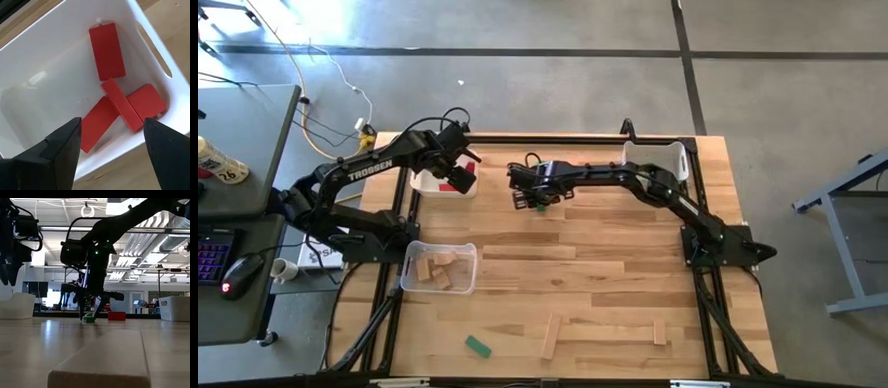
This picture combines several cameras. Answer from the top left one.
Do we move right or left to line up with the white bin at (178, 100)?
Right.
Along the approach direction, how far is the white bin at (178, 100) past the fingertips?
5.5 centimeters.
